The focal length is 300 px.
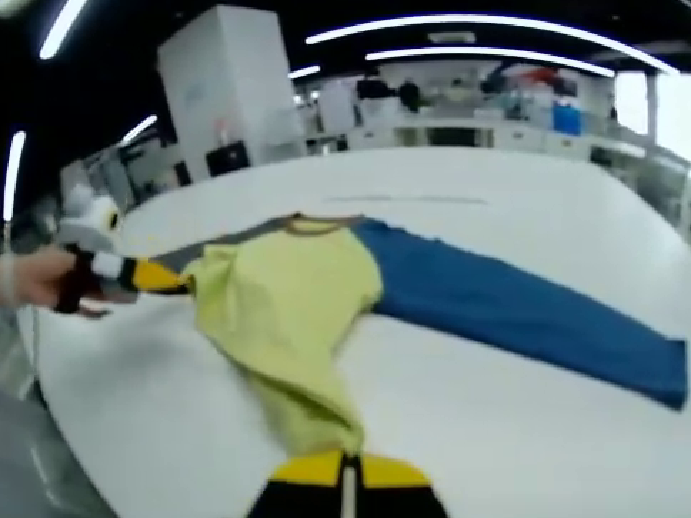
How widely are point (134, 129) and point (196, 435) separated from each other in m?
6.144

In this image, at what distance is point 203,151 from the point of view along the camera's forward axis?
9.205 ft

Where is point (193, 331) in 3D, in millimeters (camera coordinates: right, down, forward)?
(-159, 71, 277)

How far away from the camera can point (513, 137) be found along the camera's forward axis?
1898 millimetres

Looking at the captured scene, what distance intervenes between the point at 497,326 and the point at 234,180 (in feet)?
3.722

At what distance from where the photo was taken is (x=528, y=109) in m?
2.321

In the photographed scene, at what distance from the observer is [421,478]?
7.5cm

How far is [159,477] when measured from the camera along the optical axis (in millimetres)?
135

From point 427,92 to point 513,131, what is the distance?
4.163 m

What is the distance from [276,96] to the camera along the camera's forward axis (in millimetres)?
2894

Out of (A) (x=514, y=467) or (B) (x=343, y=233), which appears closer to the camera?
(A) (x=514, y=467)

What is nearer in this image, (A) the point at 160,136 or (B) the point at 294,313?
(B) the point at 294,313

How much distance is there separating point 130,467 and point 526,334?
327 millimetres

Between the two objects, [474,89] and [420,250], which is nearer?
[420,250]

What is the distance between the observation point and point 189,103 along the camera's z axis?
2.581m

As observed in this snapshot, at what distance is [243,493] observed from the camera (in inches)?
5.02

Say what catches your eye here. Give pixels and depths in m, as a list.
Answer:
- blue sleeve (531, 321): 0.208 m

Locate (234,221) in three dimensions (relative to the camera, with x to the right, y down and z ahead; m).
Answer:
(-0.228, -0.083, 0.592)
